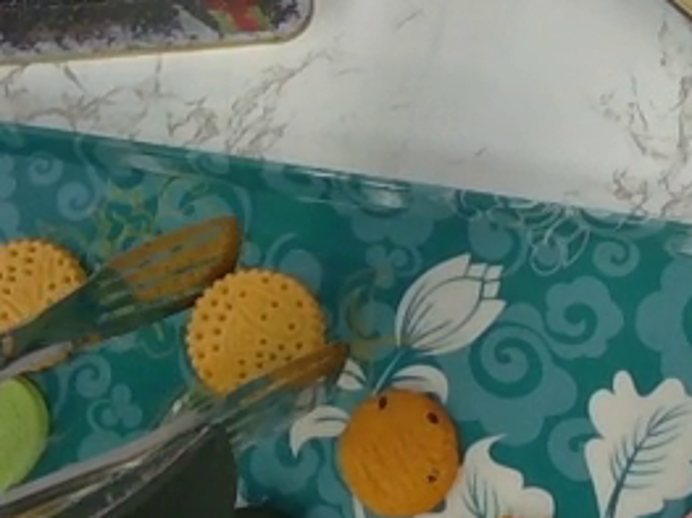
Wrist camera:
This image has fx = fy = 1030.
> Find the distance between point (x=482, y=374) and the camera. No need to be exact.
356mm
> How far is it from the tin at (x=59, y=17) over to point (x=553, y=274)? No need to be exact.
202mm
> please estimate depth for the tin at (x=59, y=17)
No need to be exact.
400mm
